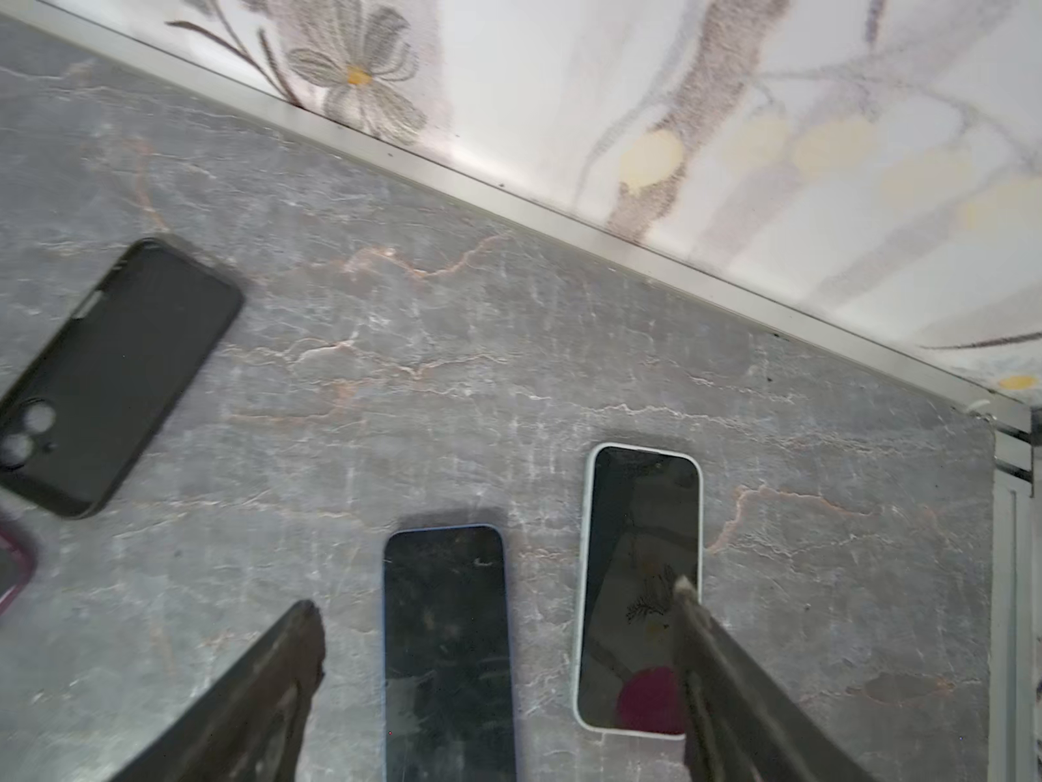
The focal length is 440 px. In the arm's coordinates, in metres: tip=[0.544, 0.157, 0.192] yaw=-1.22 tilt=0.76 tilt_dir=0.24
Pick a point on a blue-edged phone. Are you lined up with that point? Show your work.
Blue-edged phone: at (447, 650)
Spot straight below the gripper: (455, 558)
Offset right in the image ≈ -0.004 m
Offset up in the image ≈ -0.045 m
Image right, in the arm's axes = (cos(yaw), sin(yaw)) = (cos(-1.22), sin(-1.22)) = (0.344, -0.939)
Image up, in the arm's axes = (-sin(yaw), cos(yaw)) = (0.939, 0.344)
Move = offset right × image right + offset up × image up = -0.004 × (0.344, -0.939) + (-0.045) × (0.939, 0.344) = (-0.044, -0.012) m
Target = tip + move = (0.544, 0.157) + (-0.044, -0.012) = (0.500, 0.145) m
Distance to move = √((-0.044)² + (-0.012)²) = 0.046 m
Lined up (within 0.02 m)? 0.046 ≥ 0.02, so no
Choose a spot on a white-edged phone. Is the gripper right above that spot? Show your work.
White-edged phone: at (639, 582)
Spot straight below the gripper: (455, 558)
Offset right in the image ≈ 0.110 m
Offset up in the image ≈ -0.014 m
Image right, in the arm's axes = (cos(yaw), sin(yaw)) = (cos(-1.22), sin(-1.22)) = (0.344, -0.939)
Image up, in the arm's axes = (-sin(yaw), cos(yaw)) = (0.939, 0.344)
Move = offset right × image right + offset up × image up = 0.110 × (0.344, -0.939) + (-0.014) × (0.939, 0.344) = (0.025, -0.108) m
Target = tip + move = (0.544, 0.157) + (0.025, -0.108) = (0.569, 0.049) m
Distance to move = √(0.025² + (-0.108)²) = 0.111 m
Lined up (within 0.02 m)? 0.111 ≥ 0.02, so no
